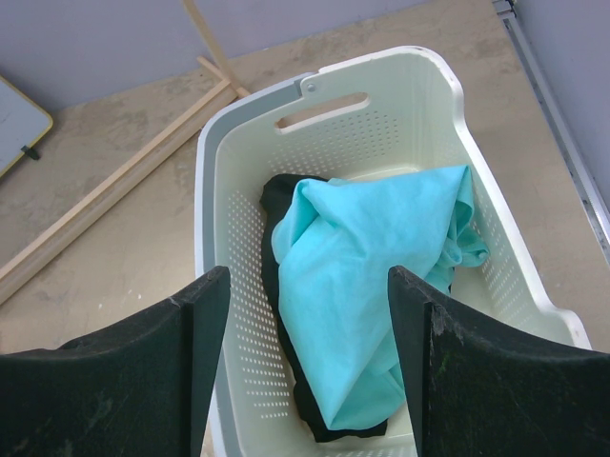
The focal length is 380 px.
- Closer to the jaws, the turquoise cloth at (344,230) or is it the black garment at (276,199)?
- The turquoise cloth
- Please say if the basket at (405,128) is on the left or right of the tool.
- Right
- Quick check: fingertips to the basket at (405,128), along the approach axis, how far? (in cm) Round it.
- About 31 centimetres
